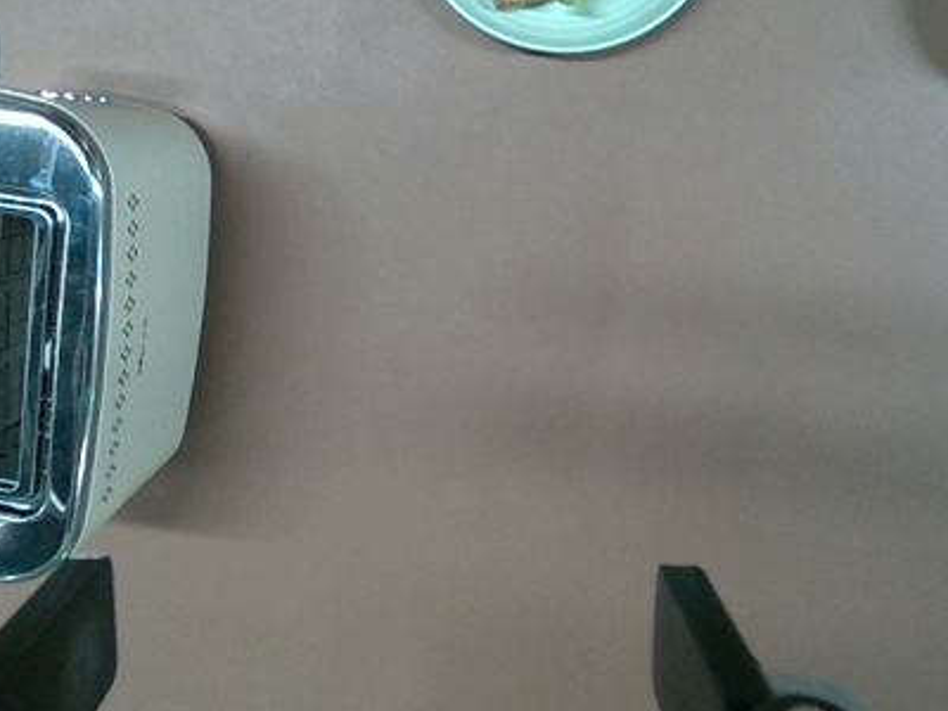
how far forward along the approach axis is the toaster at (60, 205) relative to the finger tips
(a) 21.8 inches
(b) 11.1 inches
b
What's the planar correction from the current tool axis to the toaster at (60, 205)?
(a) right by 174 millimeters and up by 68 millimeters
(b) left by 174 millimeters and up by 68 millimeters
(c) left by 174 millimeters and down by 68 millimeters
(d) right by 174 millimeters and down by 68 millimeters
b
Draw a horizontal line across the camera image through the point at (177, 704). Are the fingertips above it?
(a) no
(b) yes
b
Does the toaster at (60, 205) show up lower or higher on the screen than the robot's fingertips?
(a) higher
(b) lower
a
